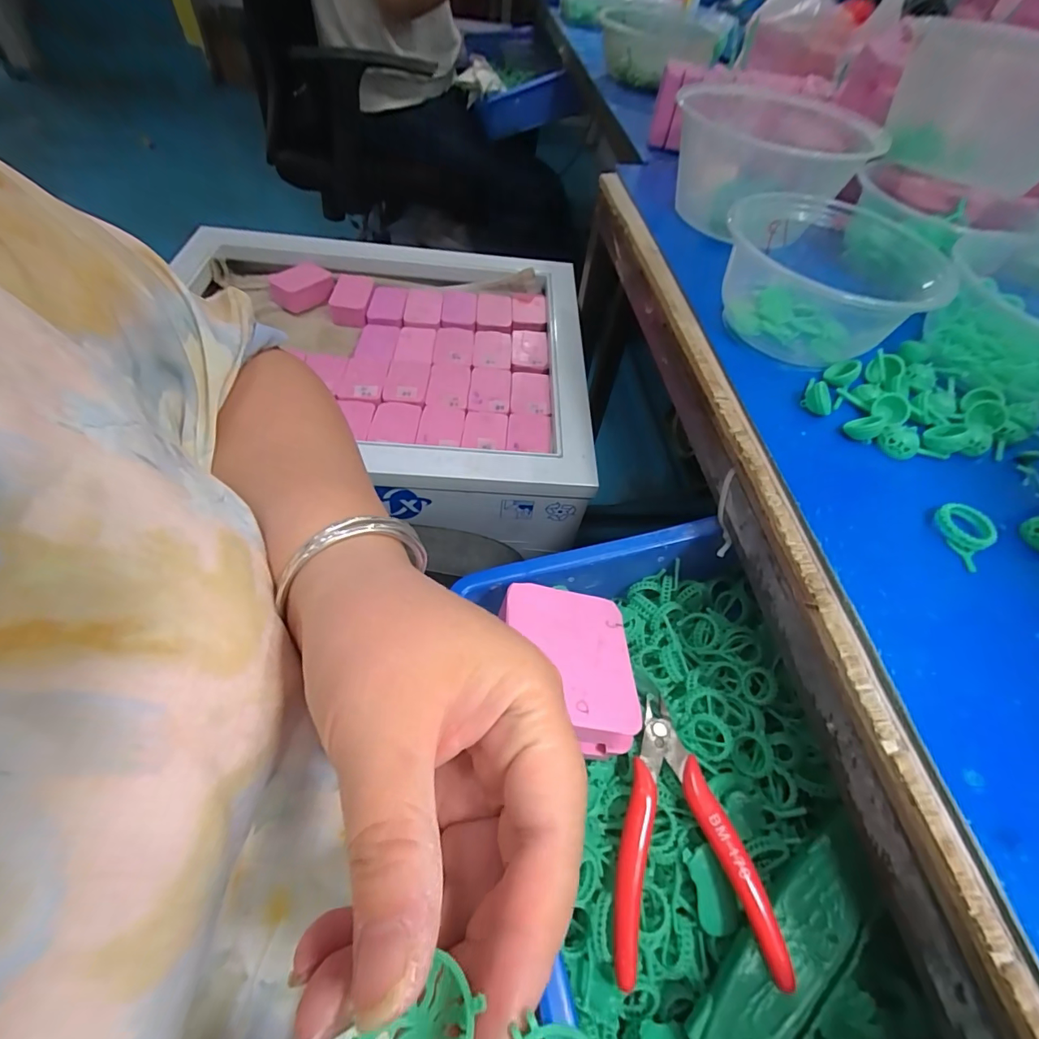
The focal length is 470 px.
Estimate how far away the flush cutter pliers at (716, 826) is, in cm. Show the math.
Opposite edges: (646, 696), (790, 992)
True span across the view: about 16.7 cm
Span in pixels = sqrt((790 - 646)^2 + (992 - 696)^2) = 329 px
Depth = focal length * true span / span in pixels = 470 * 16.7 / 329 = 23.9 cm
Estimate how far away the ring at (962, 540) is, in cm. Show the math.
Opposite edges: (932, 517), (976, 569)
True span across the view: about 3.4 cm
Span in pixels = sqrt((976 - 932)^2 + (569 - 517)^2) = 68 px
Depth = focal length * true span / span in pixels = 470 * 3.4 / 68 = 23.5 cm
